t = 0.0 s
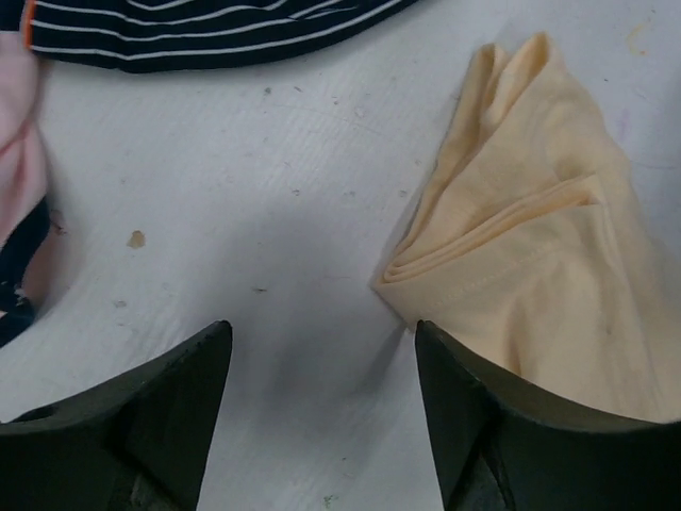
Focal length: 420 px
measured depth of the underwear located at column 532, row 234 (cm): 15.4
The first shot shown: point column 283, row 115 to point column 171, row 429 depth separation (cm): 5.6
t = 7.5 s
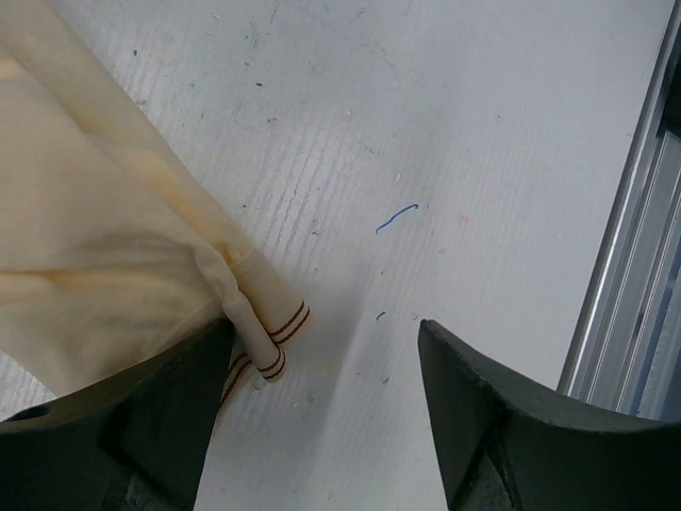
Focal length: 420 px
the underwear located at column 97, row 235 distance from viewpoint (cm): 12.6
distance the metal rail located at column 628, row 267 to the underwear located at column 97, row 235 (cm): 27.4
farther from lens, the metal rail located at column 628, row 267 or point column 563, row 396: metal rail located at column 628, row 267
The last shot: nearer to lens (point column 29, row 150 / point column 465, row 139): point column 29, row 150
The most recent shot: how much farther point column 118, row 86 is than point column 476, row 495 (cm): 4.6
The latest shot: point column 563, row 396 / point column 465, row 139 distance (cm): 13.8
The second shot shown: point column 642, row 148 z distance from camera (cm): 24.1
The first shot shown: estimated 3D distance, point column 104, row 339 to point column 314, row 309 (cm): 7.6
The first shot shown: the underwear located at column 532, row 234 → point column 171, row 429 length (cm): 13.4
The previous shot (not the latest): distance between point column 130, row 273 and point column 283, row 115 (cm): 7.9
